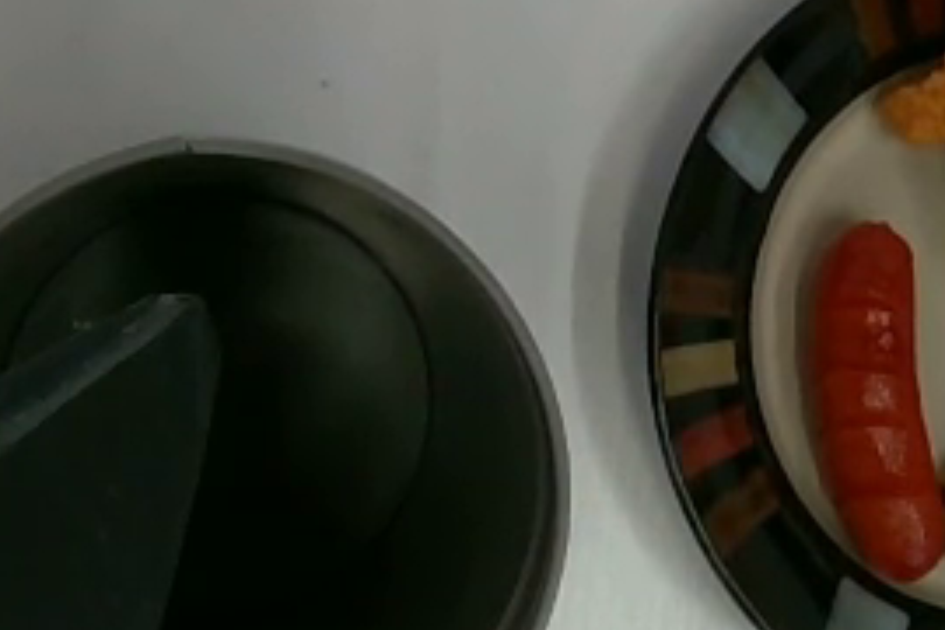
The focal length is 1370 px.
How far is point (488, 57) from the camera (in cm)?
37.0
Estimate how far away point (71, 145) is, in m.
0.340
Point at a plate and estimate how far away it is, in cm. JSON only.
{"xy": [792, 159], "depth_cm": 37.3}
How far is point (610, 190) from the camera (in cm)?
37.5
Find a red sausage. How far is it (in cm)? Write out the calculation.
Location: (876, 463)
Opposite edges: (849, 234), (895, 577)
Size in the image = sqrt((895 - 849)**2 + (577 - 234)**2) = 346 px
True size ~ 9.1 cm
Depth = focal length * true size / size in the image = 1370 * 9.1 / 346 = 36.0 cm
